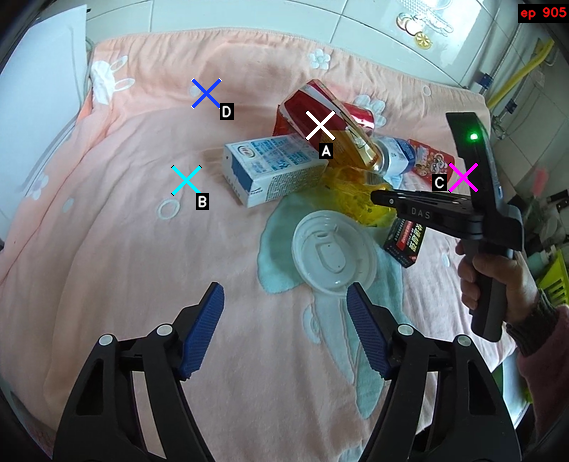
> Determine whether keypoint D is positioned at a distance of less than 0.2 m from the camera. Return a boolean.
False
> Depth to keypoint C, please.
Roughly 0.387 m.
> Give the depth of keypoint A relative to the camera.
Roughly 0.235 m.
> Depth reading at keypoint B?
Roughly 0.230 m.
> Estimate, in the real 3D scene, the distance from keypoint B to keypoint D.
Roughly 0.199 m.
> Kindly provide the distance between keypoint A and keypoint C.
Roughly 0.412 m.
